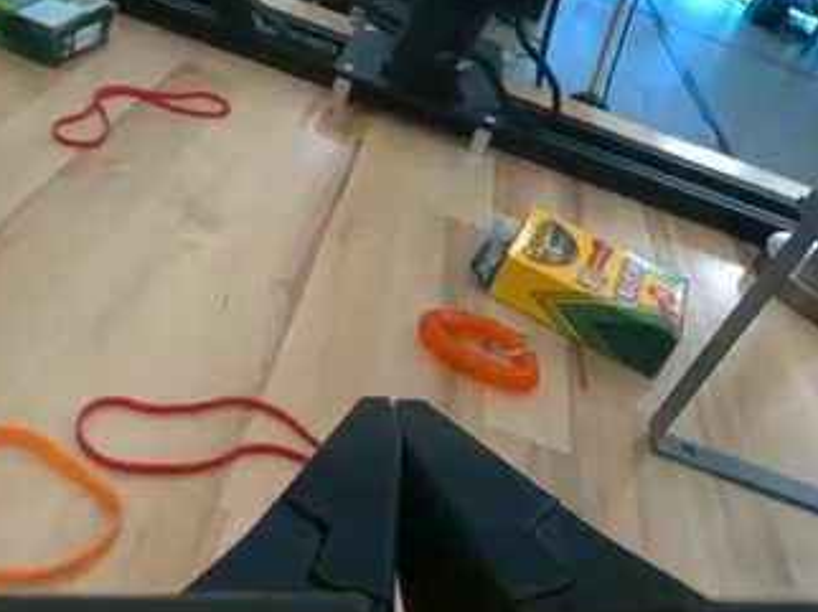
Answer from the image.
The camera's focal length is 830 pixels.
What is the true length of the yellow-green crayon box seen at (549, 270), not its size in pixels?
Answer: approximately 11.3cm
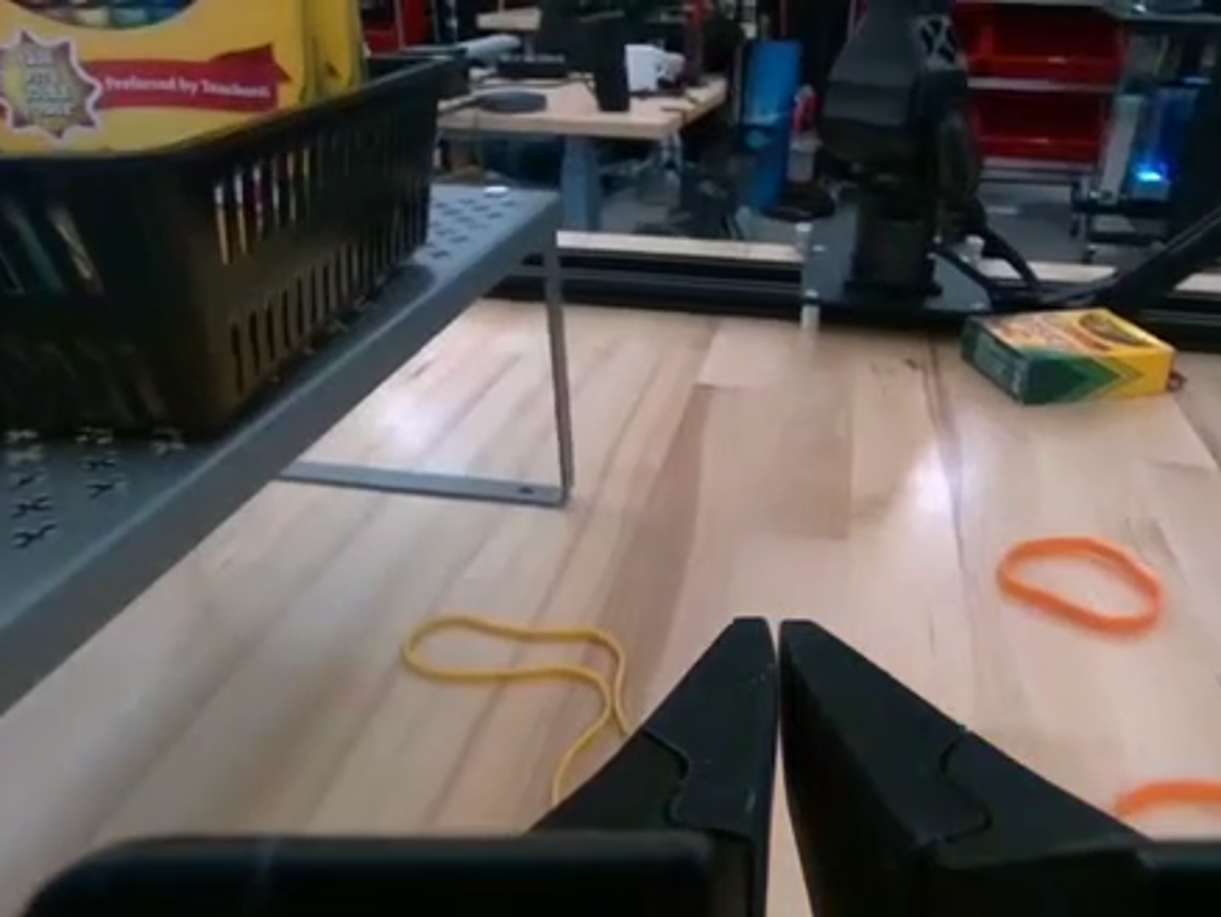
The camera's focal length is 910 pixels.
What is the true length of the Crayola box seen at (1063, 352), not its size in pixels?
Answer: approximately 11.1cm
